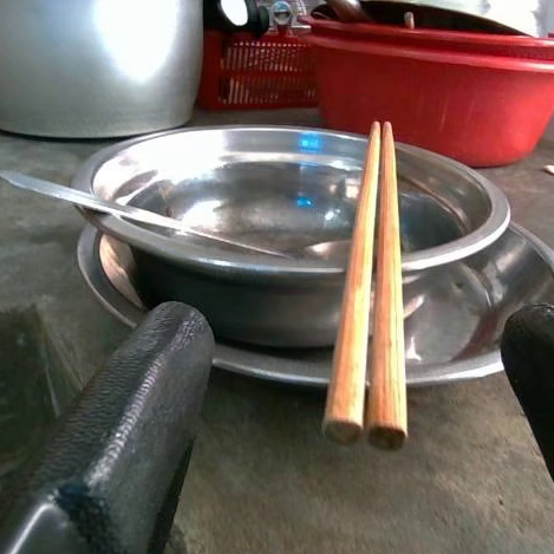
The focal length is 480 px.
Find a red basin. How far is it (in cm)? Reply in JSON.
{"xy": [458, 96], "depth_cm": 36.9}
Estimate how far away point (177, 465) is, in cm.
7.3
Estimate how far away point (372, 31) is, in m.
0.359
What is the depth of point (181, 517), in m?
0.113
